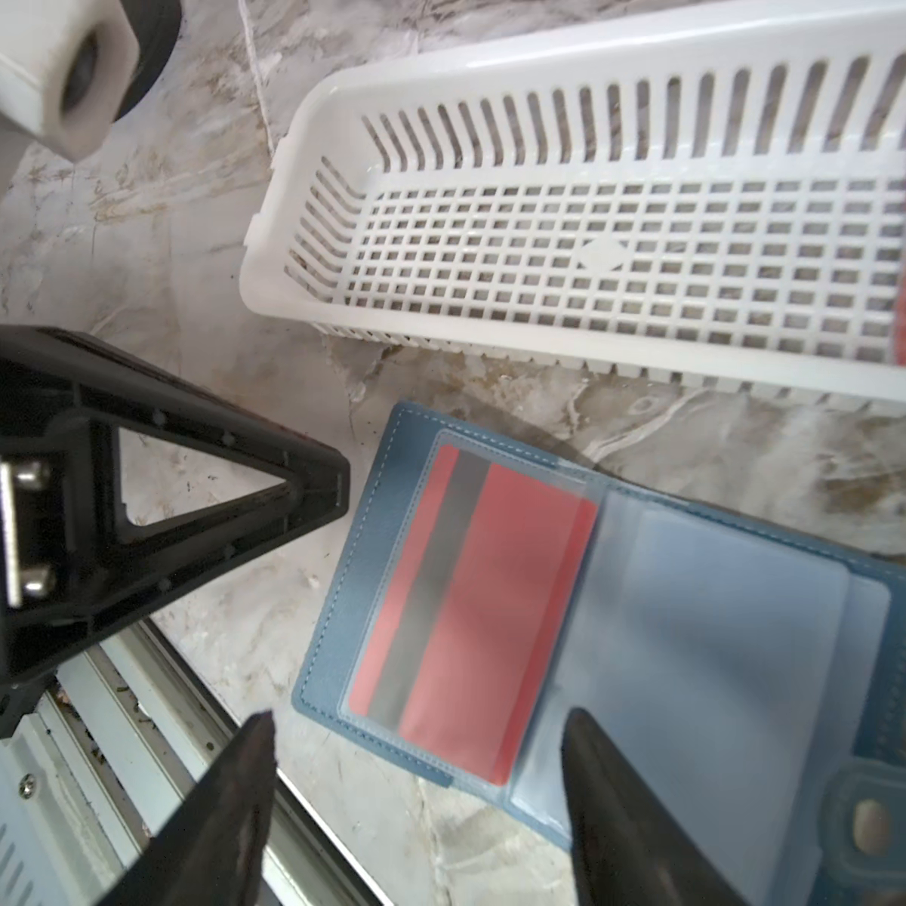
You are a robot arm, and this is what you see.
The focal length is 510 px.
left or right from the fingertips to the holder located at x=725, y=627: right
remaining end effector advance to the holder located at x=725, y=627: 0.04 m
